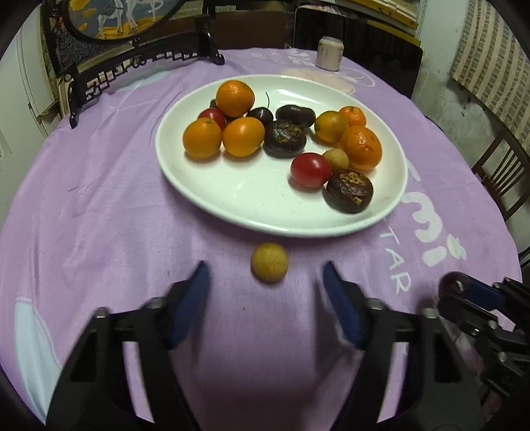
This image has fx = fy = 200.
Work out how far the small tan longan at x=269, y=262 is from the camera's viewpoint. (Unit: mm) Number only.

119

Is the white oval plate at x=252, y=206 farther from the camera than the pale can at x=329, y=53, or is it the other way around?

pale can

What's the minimum gripper opening that fits around the small tan longan at x=269, y=262, in mm? Number only.

23

